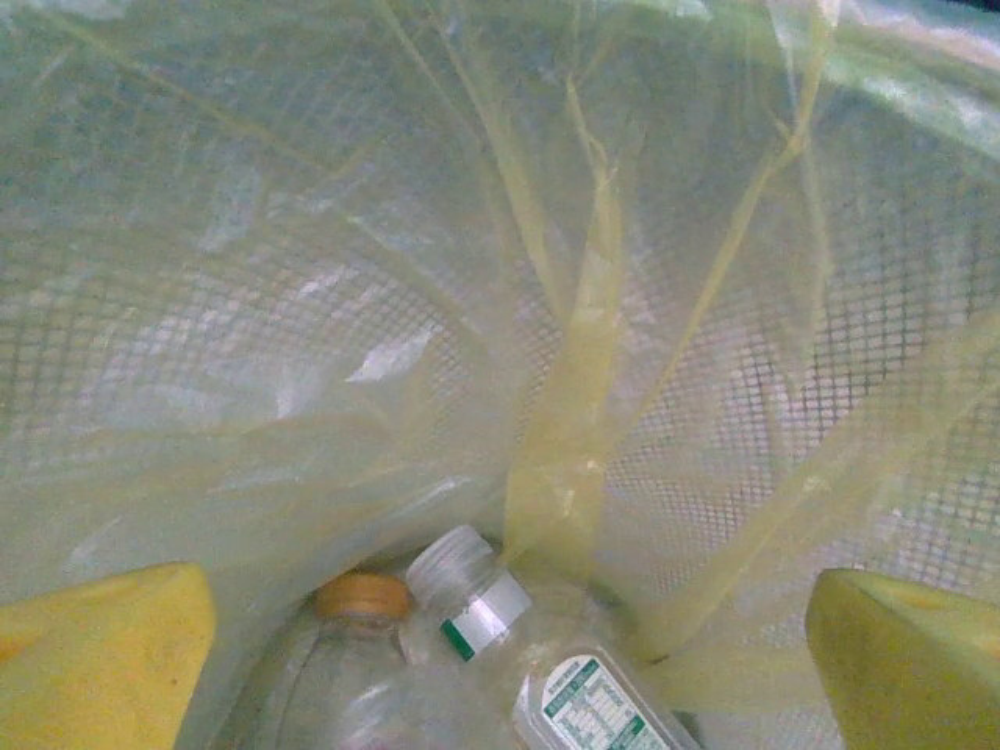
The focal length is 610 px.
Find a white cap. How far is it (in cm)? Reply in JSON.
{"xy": [446, 566], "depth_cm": 26.0}
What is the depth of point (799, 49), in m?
0.085
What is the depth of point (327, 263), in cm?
11.2
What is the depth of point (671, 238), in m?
0.114
